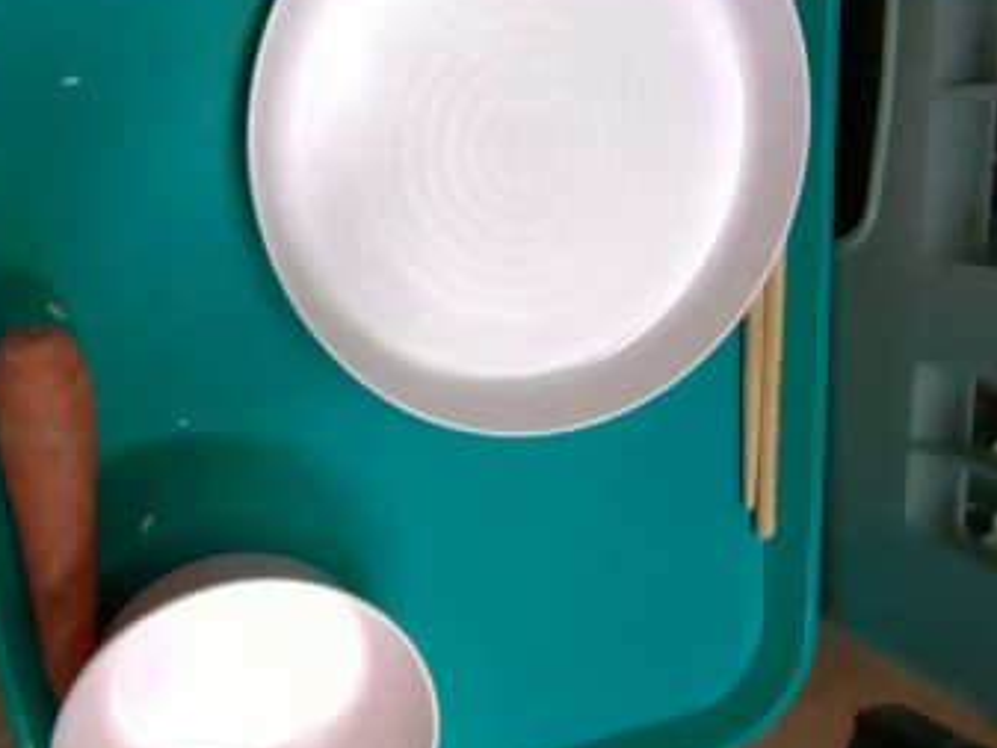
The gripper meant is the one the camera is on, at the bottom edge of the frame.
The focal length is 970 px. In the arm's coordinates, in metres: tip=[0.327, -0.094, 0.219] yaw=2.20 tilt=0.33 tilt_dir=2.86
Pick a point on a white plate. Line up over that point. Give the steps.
White plate: pixel (534, 116)
Spot straight below the gripper: (198, 330)
Offset right in the image ≈ 0.107 m
Offset up in the image ≈ 0.067 m
Image right, in the arm's axes = (cos(yaw), sin(yaw)) = (cos(2.20), sin(2.20)) = (-0.589, 0.808)
Image up, in the arm's axes = (-sin(yaw), cos(yaw)) = (-0.808, -0.589)
Move = offset right × image right + offset up × image up = 0.107 × (-0.589, 0.808) + 0.067 × (-0.808, -0.589) = (-0.117, 0.047) m
Target = tip + move = (0.327, -0.094) + (-0.117, 0.047) = (0.210, -0.047) m
Length of the move = √((-0.117)² + 0.047²) = 0.126 m
Lined up already (within 0.02 m)? 0.126 ≥ 0.02, so no
